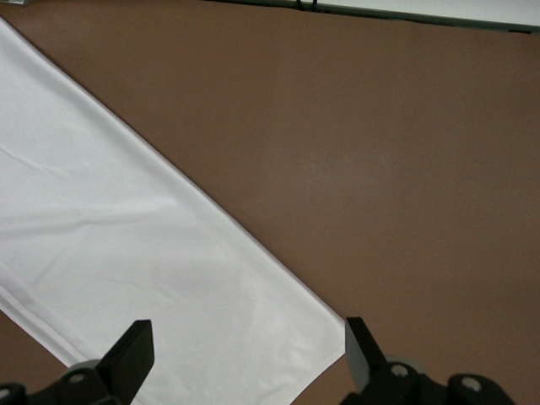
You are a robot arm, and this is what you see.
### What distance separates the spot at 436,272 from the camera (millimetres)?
528

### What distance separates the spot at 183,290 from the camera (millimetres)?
544

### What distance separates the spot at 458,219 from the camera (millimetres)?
527

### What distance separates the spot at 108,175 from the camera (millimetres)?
539

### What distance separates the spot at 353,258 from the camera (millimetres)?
533

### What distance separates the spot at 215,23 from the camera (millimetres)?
519

